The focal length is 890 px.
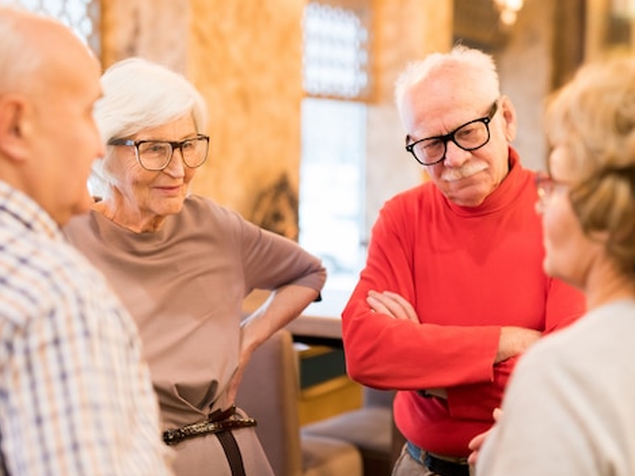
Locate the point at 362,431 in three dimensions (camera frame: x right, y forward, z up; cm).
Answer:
(16, 315, -69)

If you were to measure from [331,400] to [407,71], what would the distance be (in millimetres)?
2867

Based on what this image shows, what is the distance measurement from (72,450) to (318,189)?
17.0 ft

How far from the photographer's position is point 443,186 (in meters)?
1.93

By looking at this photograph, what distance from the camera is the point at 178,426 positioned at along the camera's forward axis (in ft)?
6.22

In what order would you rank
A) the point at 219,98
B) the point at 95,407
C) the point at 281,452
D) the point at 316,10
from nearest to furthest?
the point at 95,407
the point at 281,452
the point at 219,98
the point at 316,10

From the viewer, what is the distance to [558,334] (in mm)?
1040

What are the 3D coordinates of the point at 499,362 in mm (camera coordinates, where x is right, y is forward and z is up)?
(368, 1779, -252)

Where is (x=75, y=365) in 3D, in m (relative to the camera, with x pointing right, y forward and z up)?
(-0.26, 0.97, -0.14)

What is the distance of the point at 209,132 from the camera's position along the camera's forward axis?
4.06 meters

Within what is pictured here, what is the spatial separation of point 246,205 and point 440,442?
8.67ft

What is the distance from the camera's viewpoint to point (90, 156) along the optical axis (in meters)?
1.16

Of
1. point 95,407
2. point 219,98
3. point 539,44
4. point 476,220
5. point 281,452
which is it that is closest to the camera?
point 95,407

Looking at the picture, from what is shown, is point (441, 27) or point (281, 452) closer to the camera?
point (281, 452)

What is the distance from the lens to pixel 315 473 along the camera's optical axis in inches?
109

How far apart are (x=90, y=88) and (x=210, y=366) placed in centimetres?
94

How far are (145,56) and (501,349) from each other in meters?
2.73

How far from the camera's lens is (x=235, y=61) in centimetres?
423

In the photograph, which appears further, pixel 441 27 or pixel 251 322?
pixel 441 27

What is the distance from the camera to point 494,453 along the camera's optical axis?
3.43 feet

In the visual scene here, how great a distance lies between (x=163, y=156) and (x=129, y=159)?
0.07m

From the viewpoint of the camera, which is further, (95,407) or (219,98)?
(219,98)

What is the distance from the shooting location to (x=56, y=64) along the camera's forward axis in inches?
43.9
